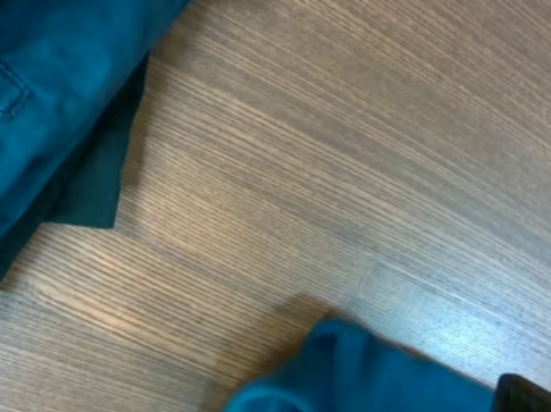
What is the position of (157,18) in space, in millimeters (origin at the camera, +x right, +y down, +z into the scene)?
(-44, -70, 190)

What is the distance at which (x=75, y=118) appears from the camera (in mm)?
180

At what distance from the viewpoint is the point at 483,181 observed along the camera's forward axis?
31.6 cm

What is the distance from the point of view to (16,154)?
0.563 feet

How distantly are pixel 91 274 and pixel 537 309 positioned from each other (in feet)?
0.924

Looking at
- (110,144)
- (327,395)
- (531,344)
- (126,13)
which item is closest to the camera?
(126,13)

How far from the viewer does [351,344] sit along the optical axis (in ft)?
0.957

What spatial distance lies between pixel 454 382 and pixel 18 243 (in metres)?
0.263

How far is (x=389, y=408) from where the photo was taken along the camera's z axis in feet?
0.950

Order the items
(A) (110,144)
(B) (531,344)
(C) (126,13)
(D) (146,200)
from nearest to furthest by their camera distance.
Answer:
1. (C) (126,13)
2. (A) (110,144)
3. (D) (146,200)
4. (B) (531,344)

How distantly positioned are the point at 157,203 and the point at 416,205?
0.149 m

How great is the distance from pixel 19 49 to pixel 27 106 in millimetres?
19

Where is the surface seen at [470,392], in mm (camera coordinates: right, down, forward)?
(121, 117, 325)

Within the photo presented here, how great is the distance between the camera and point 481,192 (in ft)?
1.041

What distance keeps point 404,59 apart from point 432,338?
16.8 centimetres

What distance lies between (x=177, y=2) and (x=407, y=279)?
0.203m

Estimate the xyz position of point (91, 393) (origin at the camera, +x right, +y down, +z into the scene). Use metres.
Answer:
(-0.097, 0.099, 0.262)

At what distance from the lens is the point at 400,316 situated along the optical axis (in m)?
0.313

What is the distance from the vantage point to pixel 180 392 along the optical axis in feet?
0.910

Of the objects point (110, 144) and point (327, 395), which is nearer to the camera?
point (110, 144)

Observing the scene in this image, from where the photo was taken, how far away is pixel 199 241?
10.55 inches

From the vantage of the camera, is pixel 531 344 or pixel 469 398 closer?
pixel 469 398

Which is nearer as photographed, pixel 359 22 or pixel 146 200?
pixel 146 200
